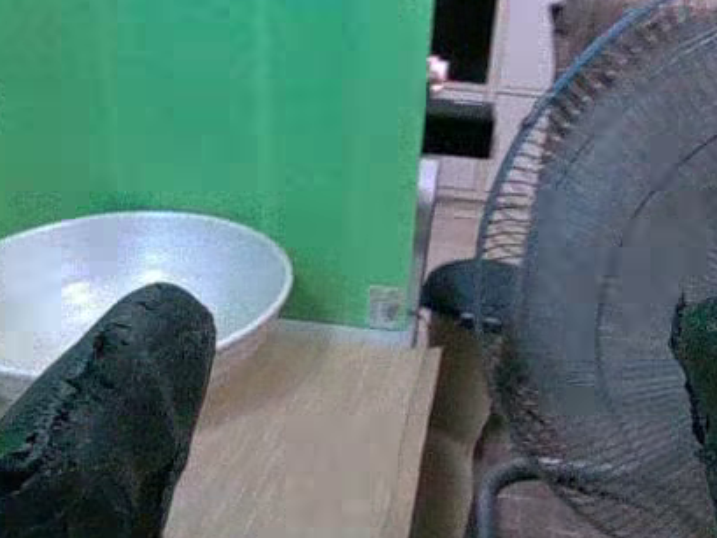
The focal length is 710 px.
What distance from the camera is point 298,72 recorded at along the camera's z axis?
35.9cm

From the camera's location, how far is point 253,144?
37.9cm

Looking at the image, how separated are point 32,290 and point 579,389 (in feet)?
1.09

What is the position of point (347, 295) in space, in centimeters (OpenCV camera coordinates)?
(-0.5, 1.5, 40.8)

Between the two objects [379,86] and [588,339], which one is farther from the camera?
[588,339]

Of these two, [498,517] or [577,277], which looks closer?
[577,277]

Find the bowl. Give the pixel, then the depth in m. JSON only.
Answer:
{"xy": [100, 284], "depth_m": 0.388}

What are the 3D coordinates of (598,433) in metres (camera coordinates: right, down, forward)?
(0.164, 0.112, 0.474)

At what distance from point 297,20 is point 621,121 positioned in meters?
0.20

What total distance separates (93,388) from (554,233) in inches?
15.66

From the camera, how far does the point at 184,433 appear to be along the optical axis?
0.301 ft

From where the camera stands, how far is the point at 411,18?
13.35 inches

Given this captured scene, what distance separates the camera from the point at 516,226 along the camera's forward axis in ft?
1.48

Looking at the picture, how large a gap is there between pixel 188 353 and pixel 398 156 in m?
0.29

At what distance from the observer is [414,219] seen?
1.257 ft

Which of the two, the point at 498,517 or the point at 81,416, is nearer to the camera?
the point at 81,416

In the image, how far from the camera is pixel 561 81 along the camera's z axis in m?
0.42

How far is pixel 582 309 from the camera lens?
444 mm
